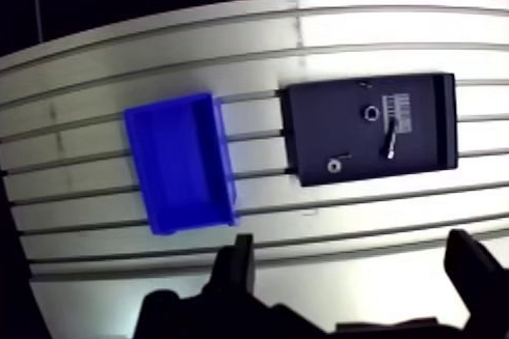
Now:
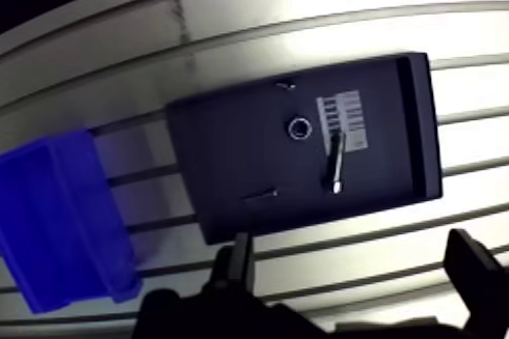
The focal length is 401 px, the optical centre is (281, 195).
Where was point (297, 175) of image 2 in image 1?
[365, 145]
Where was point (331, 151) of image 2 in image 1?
[388, 131]
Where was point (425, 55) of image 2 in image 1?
[453, 75]
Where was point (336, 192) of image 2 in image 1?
[389, 159]
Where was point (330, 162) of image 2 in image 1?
[387, 138]
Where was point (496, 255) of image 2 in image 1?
[491, 220]
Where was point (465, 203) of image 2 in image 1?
[471, 179]
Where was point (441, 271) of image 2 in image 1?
[453, 228]
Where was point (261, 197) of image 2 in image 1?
[340, 158]
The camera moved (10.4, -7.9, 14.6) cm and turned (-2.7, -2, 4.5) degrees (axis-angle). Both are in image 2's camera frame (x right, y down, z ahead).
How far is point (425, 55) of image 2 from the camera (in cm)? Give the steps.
In image 1: (453, 75)
Lens distortion: too large to triangulate
Depth ≈ 28.3 cm
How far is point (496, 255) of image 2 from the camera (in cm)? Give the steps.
In image 1: (491, 220)
Lens distortion: too large to triangulate
Depth ≈ 38.4 cm
